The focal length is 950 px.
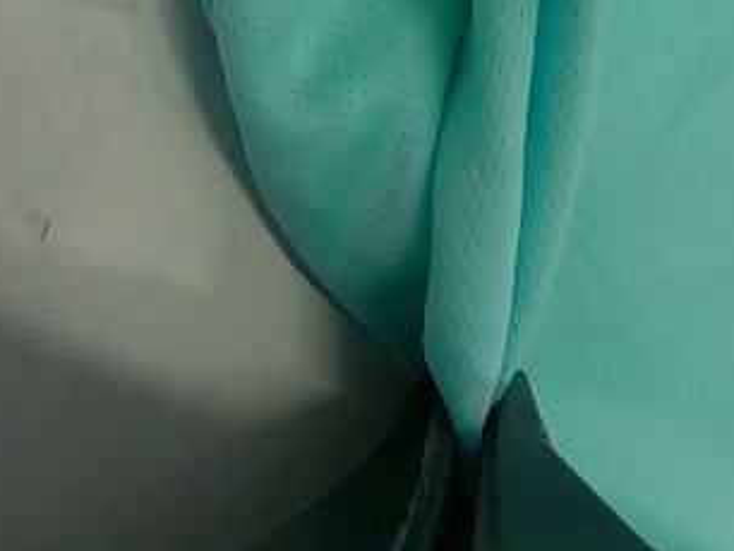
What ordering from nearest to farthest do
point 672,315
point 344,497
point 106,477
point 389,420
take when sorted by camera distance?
point 344,497 → point 106,477 → point 389,420 → point 672,315

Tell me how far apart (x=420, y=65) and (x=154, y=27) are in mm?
31

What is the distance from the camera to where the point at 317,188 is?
0.118 m

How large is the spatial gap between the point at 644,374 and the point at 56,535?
0.334 ft

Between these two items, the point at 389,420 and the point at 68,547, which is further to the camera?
the point at 389,420

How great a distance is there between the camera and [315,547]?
0.080 m

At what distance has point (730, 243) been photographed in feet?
0.566

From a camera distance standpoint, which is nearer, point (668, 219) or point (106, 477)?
point (106, 477)

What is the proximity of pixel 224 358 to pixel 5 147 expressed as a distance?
1.48 inches

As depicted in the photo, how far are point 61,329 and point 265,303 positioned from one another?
27 millimetres

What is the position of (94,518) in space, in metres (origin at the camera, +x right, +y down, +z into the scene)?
(-0.031, 0.028, 0.113)

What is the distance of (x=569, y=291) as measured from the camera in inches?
5.93

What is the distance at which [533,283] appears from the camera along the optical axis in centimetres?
12.7

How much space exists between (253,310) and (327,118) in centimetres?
2.7

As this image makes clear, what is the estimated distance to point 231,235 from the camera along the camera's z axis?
120mm

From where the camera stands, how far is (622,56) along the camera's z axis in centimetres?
14.4

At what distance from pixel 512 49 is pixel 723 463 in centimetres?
11.3

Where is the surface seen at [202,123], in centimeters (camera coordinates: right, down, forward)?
(-1.9, -1.8, 11.4)

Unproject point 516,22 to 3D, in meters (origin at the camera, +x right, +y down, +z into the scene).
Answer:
(0.019, -0.031, 0.115)

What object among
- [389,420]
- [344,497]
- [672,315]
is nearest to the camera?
[344,497]

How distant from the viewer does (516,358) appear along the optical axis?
0.129 metres

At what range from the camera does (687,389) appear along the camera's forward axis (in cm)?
17.6

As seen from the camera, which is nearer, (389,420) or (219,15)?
(219,15)
